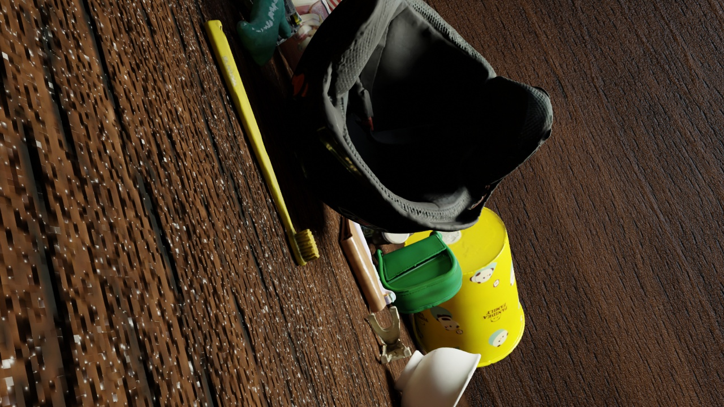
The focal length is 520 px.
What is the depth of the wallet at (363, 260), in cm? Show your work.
Edge pixels: (343, 218), (380, 311)
Physical size across the line of sight ≈ 12.8 cm
Size in pixels = √((380 − 343)² + (311 − 218)²) = 100 px
Depth = focal length × physical size / size in pixels = 520 × 12.8 / 100 = 66.6 cm
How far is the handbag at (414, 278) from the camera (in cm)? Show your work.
Edge pixels: (384, 286), (458, 261)
Physical size across the line of sight ≈ 12.8 cm
Size in pixels = √((458 − 384)² + (286 − 261)²) = 78 px
Depth = focal length × physical size / size in pixels = 520 × 12.8 / 78 = 85.3 cm
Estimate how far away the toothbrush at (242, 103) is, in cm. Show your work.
Edge pixels: (214, 20), (308, 261)
Physical size across the line of sight ≈ 19.1 cm
Size in pixels = √((308 − 214)² + (261 − 20)²) = 259 px
Depth = focal length × physical size / size in pixels = 520 × 19.1 / 259 = 38.3 cm
